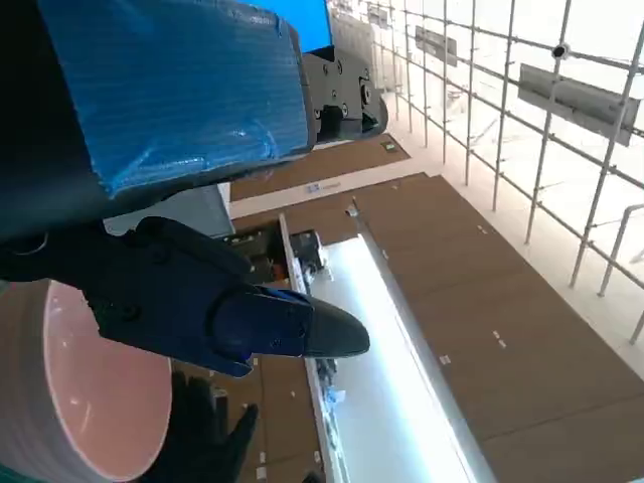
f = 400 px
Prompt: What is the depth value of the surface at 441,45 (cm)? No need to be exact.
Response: 368 cm

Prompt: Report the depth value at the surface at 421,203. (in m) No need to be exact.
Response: 3.30 m

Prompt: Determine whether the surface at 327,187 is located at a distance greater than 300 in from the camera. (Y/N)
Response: N

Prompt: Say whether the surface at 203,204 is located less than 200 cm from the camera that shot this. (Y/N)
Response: Y

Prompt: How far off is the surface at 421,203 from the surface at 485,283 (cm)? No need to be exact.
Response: 102 cm

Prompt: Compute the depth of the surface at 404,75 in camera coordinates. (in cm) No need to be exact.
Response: 456 cm

